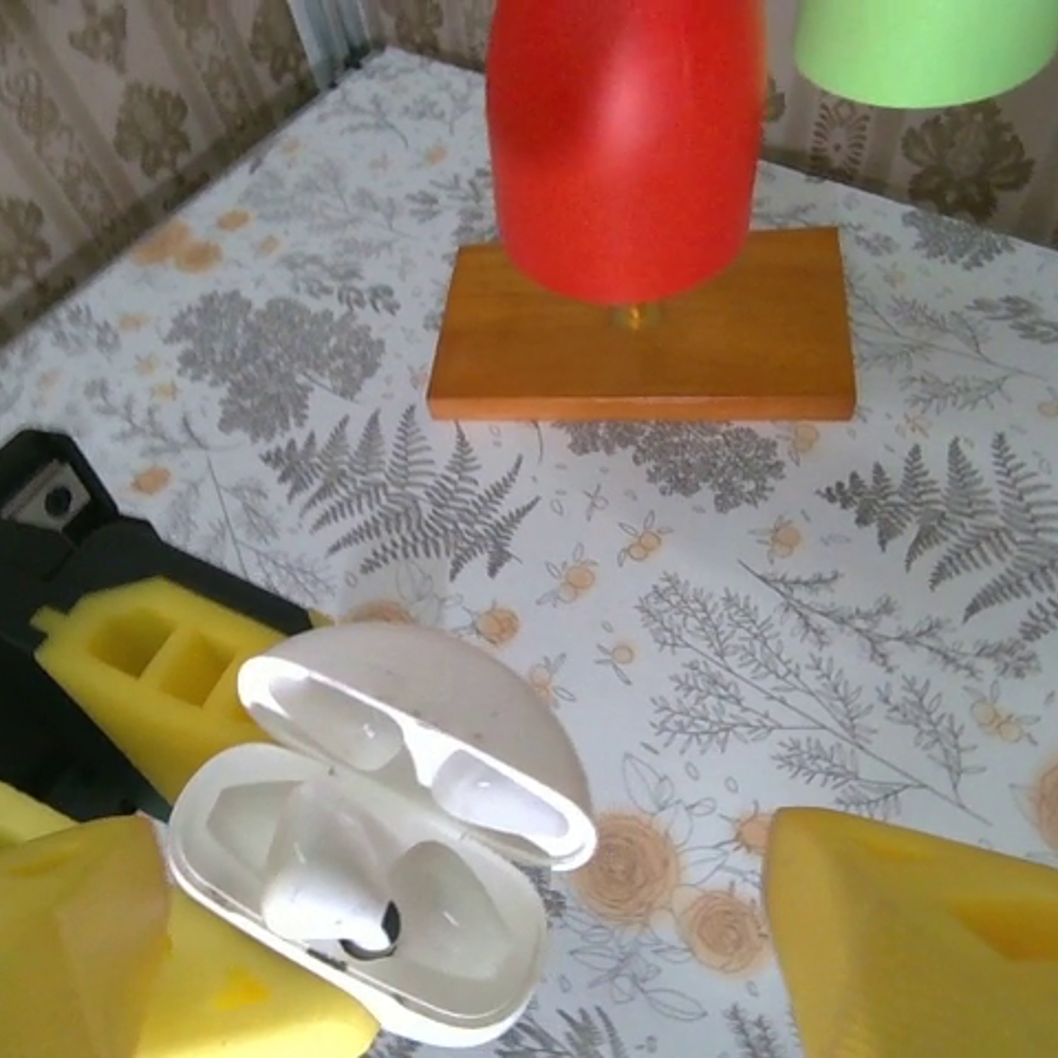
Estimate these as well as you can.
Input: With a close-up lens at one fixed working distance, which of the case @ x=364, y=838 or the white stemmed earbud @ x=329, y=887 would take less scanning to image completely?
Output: the white stemmed earbud
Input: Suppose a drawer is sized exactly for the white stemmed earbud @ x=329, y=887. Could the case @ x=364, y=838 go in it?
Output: no
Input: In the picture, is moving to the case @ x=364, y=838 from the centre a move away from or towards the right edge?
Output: away from
